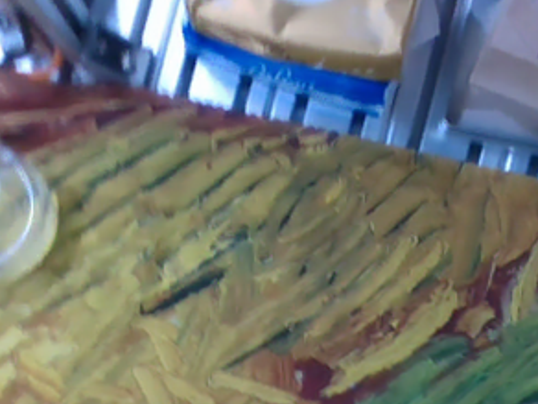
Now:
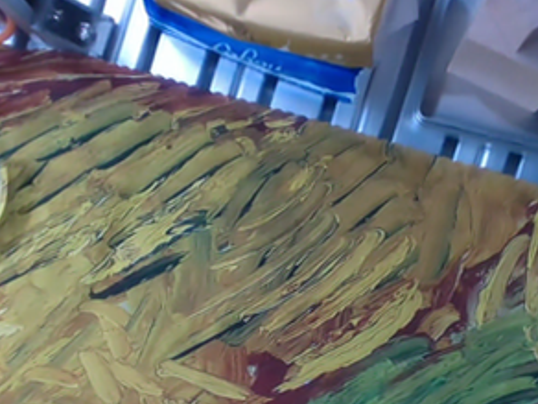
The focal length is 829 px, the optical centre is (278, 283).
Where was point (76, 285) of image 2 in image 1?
[127, 302]
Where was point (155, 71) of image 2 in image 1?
[193, 96]
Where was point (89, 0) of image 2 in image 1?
[128, 33]
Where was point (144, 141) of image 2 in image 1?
[185, 162]
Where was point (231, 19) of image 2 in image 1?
[268, 40]
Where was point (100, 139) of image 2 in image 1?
[143, 162]
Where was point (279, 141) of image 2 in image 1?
[312, 155]
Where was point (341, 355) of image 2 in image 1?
[383, 356]
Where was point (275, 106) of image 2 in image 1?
[307, 123]
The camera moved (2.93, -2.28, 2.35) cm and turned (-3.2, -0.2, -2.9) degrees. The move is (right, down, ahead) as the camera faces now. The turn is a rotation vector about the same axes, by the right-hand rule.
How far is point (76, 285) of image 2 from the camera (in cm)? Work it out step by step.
Match in image 1: (127, 302)
Lens distortion: small
Without the rotation = (127, 302) rotated by (3.2, 0.2, 2.9) degrees = (130, 248)
Shift in x = 130 − 76 = 54 px
Pixels from centre = 130 − 278 = -148 px
Depth = (focal length × move right − pixels from centre × move ahead) ÷ shift = (829 × 2.93 − (-148) × 2.35) ÷ 54 = (2428.97 − (-347.8)) ÷ 54 = 2776.77 ÷ 54 = 51.4 cm
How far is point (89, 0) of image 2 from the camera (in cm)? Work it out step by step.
Match in image 1: (128, 33)
Lens distortion: small
Without the rotation = (128, 33) rotated by (3.2, 0.2, 2.9) degrees = (142, -26)
Shift in x = 142 − 89 = 53 px
Pixels from centre = 142 − 278 = -136 px
Depth = (focal length × move right − pixels from centre × move ahead) ÷ shift = (829 × 2.93 − (-136) × 2.35) ÷ 53 = (2428.97 − (-319.6)) ÷ 53 = 2748.57 ÷ 53 = 51.9 cm
